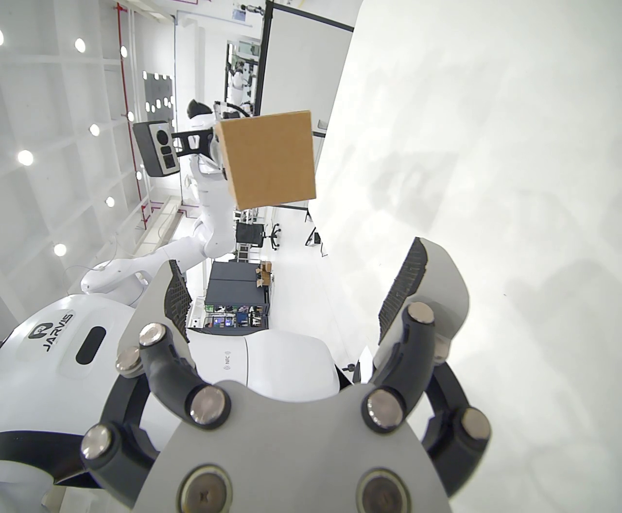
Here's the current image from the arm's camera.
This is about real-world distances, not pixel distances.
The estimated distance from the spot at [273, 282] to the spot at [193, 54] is 541 centimetres.
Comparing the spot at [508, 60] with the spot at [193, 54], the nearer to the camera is the spot at [508, 60].
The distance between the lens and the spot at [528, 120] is 19 centimetres.
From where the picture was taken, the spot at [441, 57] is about 29 centimetres away.
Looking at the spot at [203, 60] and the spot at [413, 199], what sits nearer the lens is the spot at [413, 199].
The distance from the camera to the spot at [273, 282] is 550 centimetres.
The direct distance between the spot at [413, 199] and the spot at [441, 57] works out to 19 centimetres.
